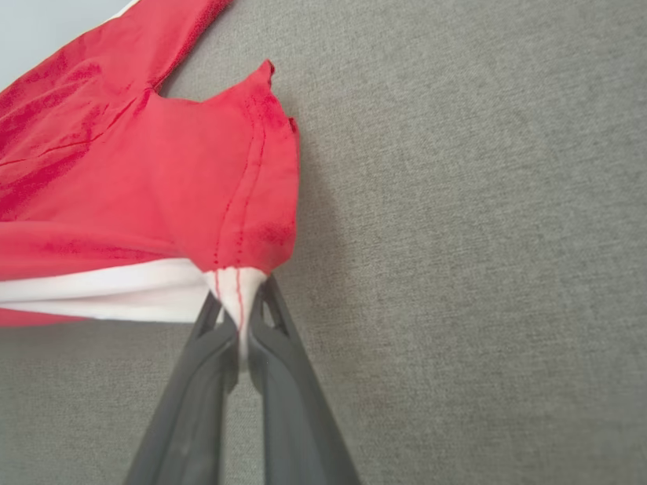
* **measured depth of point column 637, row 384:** 0.117 meters.
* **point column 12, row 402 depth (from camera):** 0.186 meters.
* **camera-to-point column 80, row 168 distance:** 0.238 meters.
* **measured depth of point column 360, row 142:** 0.177 meters.
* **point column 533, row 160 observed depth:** 0.151 meters.
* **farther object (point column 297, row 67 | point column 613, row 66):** Point column 297, row 67.
